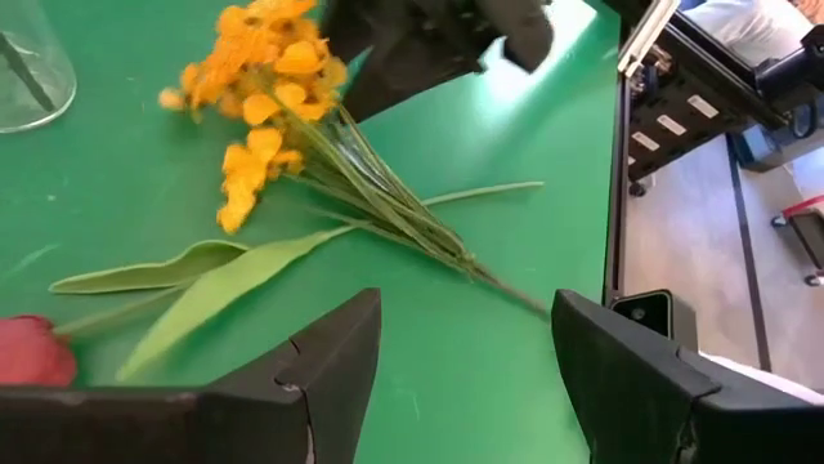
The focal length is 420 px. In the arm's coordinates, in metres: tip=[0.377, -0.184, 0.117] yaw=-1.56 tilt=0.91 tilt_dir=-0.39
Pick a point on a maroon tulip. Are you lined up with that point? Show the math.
Maroon tulip: at (39, 362)
Spot straight below the gripper: (325, 373)
Error right in the picture ≈ -0.108 m
Error up in the picture ≈ -0.006 m (measured parallel to the ground, though from here the point appears above the landing spot)
Picture right, in the arm's axes = (cos(yaw), sin(yaw)) = (cos(-1.56), sin(-1.56)) = (0.011, -1.000)
Picture up, in the arm's axes = (-sin(yaw), cos(yaw)) = (1.000, 0.011)
Move = error right × picture right + error up × picture up = -0.108 × (0.011, -1.000) + (-0.006) × (1.000, 0.011) = (-0.007, 0.108) m
Target = tip + move = (0.377, -0.184) + (-0.007, 0.108) = (0.370, -0.076) m
Distance to move = √((-0.007)² + 0.108²) = 0.108 m
Lined up (within 0.02 m)? 0.108 ≥ 0.02, so no
